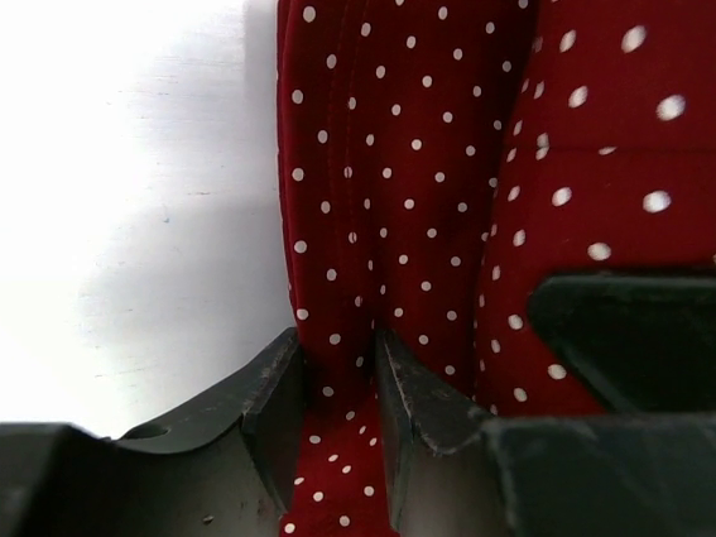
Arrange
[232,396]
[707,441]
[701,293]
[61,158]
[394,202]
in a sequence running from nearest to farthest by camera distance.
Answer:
1. [707,441]
2. [701,293]
3. [232,396]
4. [61,158]
5. [394,202]

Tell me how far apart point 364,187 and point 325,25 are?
0.131 ft

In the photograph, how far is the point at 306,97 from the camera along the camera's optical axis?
4.76 inches

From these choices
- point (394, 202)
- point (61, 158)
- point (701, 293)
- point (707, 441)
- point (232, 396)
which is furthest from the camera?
point (394, 202)

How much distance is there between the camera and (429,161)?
0.130 meters

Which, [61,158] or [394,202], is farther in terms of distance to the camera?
[394,202]

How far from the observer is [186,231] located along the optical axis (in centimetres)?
12.7

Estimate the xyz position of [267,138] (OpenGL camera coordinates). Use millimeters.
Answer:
(-23, 33, -127)

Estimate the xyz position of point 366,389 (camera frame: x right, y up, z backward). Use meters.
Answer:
(0.003, -0.036, -0.144)

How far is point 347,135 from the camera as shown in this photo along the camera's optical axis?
129 mm

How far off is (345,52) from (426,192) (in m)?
0.040

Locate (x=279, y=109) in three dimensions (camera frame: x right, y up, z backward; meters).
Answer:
(-0.019, 0.039, -0.122)

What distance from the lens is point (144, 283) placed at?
126 mm

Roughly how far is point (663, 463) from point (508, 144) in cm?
10.5

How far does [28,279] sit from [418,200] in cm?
9.8

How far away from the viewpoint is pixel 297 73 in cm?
11.8

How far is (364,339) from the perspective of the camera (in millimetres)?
140

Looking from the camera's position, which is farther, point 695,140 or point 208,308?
point 208,308

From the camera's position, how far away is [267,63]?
0.401 ft

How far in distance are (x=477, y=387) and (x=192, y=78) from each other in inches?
4.24

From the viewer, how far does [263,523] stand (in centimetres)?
8.3

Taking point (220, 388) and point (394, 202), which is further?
point (394, 202)
